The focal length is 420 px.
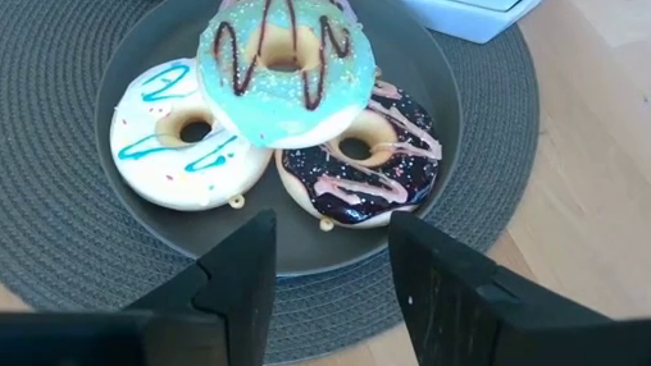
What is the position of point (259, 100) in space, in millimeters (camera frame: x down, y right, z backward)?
(-35, -28, -174)

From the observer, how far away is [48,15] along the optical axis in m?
0.258

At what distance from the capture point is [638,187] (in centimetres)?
24.5

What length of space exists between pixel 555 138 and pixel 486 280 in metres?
0.219

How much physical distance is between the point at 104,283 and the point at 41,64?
0.148 meters

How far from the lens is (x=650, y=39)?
11.60 inches

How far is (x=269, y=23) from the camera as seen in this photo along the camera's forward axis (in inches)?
7.55

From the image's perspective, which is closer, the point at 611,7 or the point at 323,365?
the point at 323,365

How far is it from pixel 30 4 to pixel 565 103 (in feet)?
1.169

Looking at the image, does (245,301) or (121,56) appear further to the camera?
(121,56)

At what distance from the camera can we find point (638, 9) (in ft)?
1.003

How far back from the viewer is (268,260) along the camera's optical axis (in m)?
0.084

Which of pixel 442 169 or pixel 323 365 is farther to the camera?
pixel 442 169

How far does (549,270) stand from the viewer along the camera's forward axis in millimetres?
220

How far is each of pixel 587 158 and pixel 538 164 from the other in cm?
3.1

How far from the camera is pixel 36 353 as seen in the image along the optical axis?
0.034 metres

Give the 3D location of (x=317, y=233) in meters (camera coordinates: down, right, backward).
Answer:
(0.026, -0.005, -0.213)

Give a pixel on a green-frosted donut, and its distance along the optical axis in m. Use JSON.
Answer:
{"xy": [287, 65], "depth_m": 0.194}
